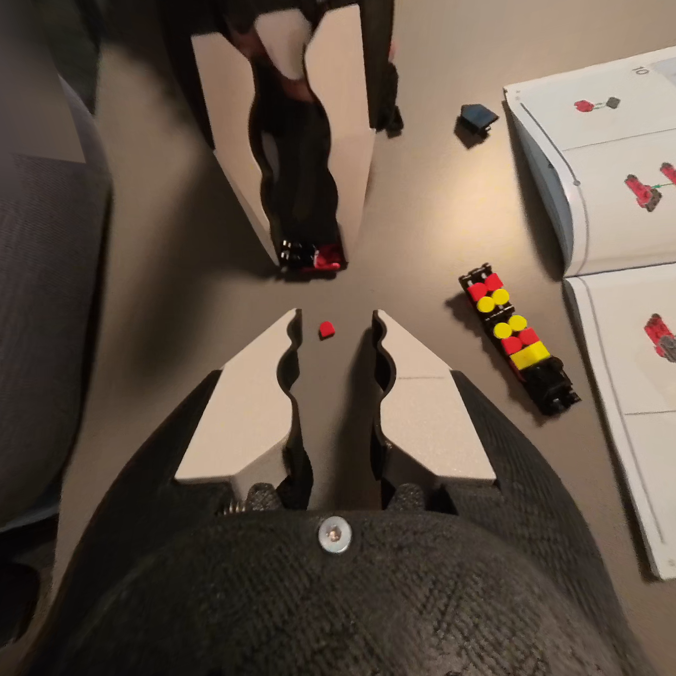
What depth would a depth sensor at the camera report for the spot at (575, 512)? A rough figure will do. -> about 6 centimeters
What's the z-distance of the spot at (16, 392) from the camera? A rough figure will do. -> about 14 centimeters
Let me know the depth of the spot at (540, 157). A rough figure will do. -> about 16 centimeters
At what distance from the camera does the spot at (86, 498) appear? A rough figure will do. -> about 16 centimeters
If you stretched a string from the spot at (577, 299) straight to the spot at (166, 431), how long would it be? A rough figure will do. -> about 19 centimeters
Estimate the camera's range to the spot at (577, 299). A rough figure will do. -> about 14 centimeters
